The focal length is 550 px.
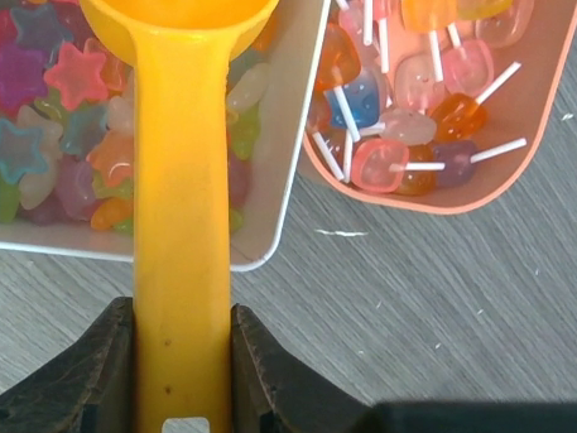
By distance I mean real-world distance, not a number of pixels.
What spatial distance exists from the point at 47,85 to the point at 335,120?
0.330 ft

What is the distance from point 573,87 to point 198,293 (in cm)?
23.4

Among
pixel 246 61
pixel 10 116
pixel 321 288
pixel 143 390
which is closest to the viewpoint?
pixel 143 390

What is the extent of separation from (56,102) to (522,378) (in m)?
0.273

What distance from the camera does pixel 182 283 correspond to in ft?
0.397

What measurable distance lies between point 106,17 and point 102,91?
5.2 cm

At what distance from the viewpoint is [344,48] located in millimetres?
196

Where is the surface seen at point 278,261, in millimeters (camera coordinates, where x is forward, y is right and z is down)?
(243, -5, 20)

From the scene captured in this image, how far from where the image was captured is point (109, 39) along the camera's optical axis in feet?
0.465

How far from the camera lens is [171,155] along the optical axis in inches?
5.06

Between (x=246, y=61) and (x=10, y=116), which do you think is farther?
(x=246, y=61)

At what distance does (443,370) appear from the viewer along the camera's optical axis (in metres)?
0.291

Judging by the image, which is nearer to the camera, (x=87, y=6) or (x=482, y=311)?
(x=87, y=6)

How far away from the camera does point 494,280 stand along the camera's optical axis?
0.290 m

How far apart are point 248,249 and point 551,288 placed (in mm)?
195

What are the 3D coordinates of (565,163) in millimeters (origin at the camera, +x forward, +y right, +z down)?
(290, 131, -25)

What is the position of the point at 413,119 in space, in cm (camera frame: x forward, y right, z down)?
(23.2, 4.8, -3.8)

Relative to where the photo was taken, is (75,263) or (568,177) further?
(568,177)

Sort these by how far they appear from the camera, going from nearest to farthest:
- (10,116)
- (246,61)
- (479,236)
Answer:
(10,116), (246,61), (479,236)

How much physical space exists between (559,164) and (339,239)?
119 millimetres

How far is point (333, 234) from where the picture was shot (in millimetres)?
251

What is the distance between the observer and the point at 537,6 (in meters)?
0.230

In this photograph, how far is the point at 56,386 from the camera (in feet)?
0.264
